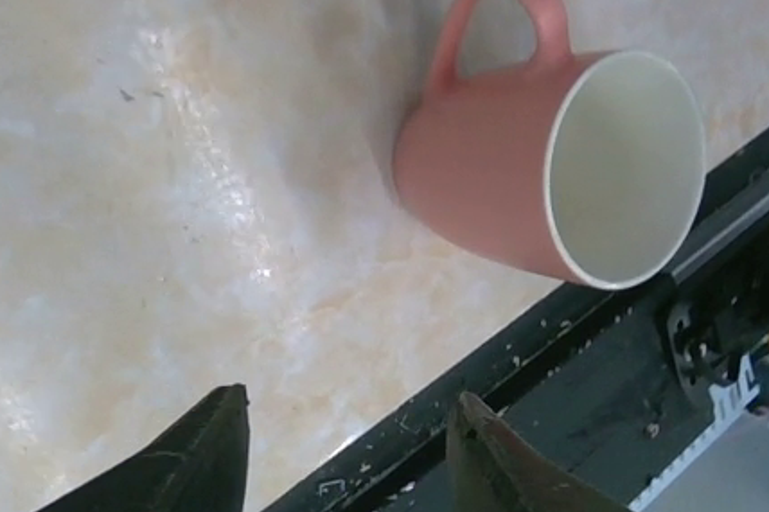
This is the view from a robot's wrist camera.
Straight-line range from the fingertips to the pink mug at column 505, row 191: 143 millimeters.
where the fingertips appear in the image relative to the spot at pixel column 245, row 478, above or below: Above.
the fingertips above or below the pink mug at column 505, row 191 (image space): Below.
